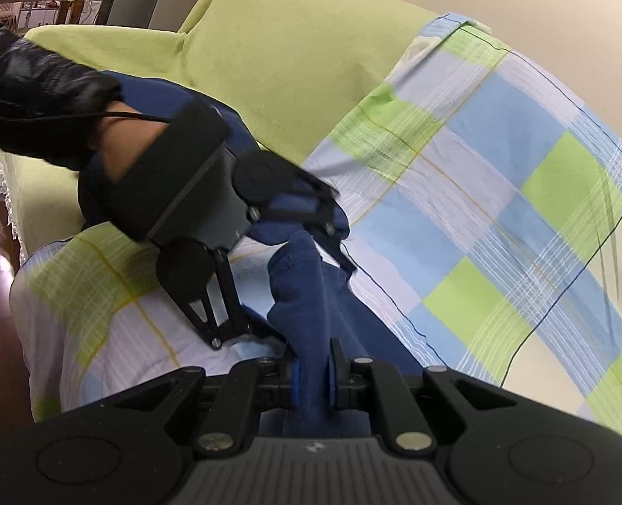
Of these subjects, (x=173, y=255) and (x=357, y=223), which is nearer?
(x=173, y=255)

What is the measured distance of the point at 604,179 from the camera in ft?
1.09

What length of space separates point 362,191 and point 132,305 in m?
0.37

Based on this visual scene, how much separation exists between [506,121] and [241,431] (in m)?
0.51

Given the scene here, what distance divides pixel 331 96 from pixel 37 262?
0.52 metres

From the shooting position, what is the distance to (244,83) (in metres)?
0.66

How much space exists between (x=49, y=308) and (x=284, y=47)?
2.048 feet

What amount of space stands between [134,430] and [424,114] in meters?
0.51

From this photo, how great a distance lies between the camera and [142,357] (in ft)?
0.59

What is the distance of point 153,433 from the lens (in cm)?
5.6

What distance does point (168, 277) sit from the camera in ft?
0.56

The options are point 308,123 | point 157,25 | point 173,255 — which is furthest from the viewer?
point 157,25

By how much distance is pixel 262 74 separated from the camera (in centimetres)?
63.6

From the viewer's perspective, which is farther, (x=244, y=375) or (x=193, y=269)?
(x=193, y=269)

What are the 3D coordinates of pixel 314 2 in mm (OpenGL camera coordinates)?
(2, 516, -560)

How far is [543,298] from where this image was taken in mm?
380

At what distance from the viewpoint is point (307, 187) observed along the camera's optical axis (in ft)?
0.64

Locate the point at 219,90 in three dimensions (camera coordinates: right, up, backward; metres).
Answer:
(-0.211, 0.376, -0.703)

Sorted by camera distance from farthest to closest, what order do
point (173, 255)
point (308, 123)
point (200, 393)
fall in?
point (308, 123)
point (173, 255)
point (200, 393)

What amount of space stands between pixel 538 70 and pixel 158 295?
1.849ft

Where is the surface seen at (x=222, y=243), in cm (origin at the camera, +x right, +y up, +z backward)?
(-4.5, 0.5, -17.0)

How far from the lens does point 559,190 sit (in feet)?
1.22

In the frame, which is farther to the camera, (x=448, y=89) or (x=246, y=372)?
(x=448, y=89)
